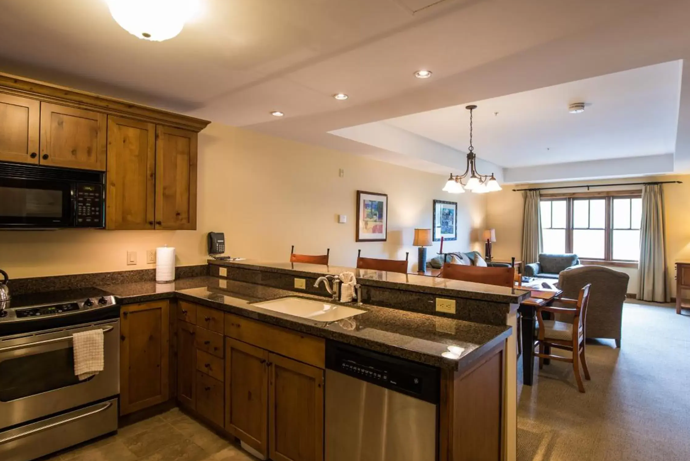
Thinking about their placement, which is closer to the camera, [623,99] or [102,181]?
[102,181]

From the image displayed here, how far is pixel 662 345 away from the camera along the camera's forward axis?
14.4ft

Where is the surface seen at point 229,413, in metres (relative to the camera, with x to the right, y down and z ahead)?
(-0.71, 1.13, 2.52)

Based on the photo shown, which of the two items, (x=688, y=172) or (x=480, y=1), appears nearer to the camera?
(x=480, y=1)

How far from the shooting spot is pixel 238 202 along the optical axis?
160 inches

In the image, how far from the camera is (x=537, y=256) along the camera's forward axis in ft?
26.3

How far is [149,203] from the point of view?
3194 mm

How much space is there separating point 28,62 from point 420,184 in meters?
5.38

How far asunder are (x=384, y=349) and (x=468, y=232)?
23.4 ft

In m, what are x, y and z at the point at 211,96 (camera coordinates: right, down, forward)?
(-1.03, -1.03, 3.11)

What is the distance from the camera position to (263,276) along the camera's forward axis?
127 inches

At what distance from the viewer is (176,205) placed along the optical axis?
3.35 m

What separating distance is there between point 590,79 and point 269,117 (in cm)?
285

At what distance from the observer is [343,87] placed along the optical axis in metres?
2.77

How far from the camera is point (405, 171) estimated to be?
21.1 ft

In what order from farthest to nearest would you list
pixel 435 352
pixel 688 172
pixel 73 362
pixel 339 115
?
pixel 688 172
pixel 339 115
pixel 73 362
pixel 435 352

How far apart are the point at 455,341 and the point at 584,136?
4.85 meters

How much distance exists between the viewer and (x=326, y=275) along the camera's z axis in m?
2.64

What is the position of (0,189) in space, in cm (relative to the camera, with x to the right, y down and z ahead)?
(-208, -25, 253)

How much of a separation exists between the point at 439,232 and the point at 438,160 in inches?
65.9

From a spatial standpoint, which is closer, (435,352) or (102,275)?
(435,352)

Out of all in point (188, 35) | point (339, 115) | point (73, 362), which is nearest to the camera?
point (188, 35)

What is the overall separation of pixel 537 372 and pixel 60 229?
4.12m
